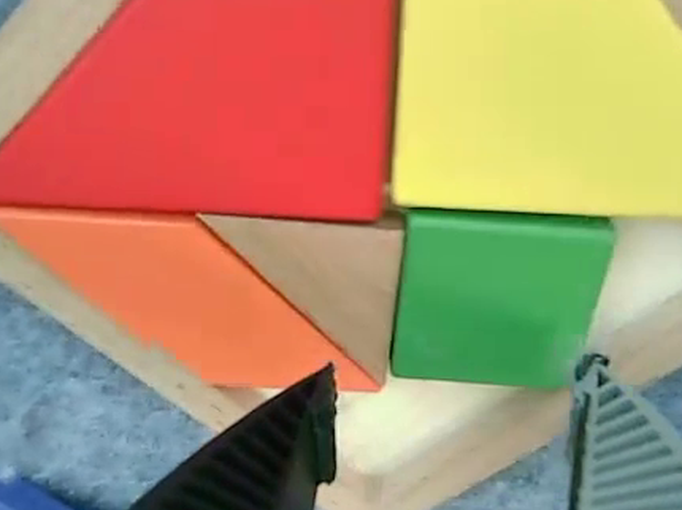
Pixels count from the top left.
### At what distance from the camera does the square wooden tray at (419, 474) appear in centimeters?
15.5cm

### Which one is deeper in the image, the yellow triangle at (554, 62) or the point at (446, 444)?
the point at (446, 444)

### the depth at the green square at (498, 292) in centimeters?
12.4cm

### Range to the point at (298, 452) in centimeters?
10.8cm

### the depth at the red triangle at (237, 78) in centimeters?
10.9cm

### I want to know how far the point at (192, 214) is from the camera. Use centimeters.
12.1cm

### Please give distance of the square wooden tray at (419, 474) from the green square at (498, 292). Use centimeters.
5.3cm

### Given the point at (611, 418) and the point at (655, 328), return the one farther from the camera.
the point at (655, 328)

